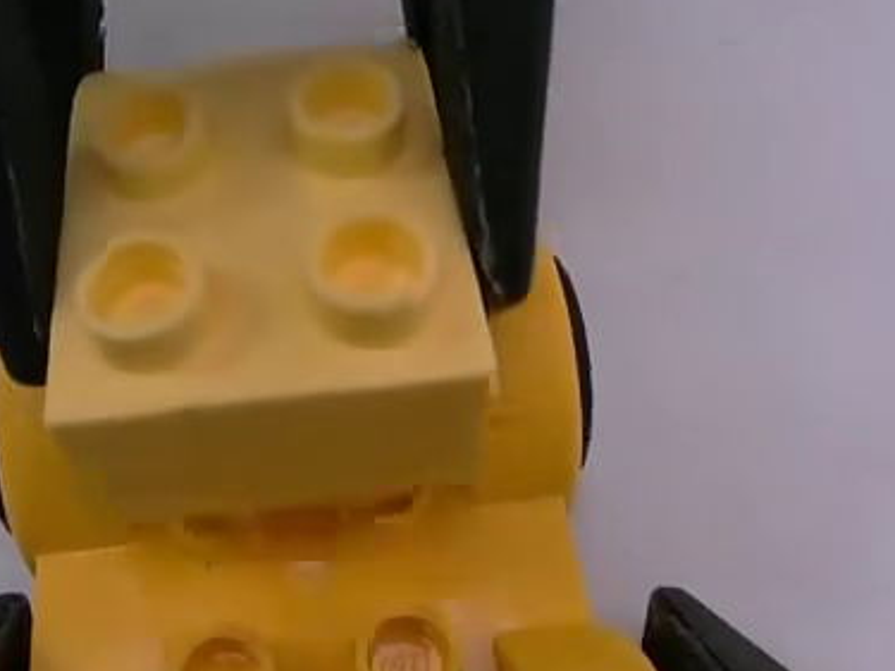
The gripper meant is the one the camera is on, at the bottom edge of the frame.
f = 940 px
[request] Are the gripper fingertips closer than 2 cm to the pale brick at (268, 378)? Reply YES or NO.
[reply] NO
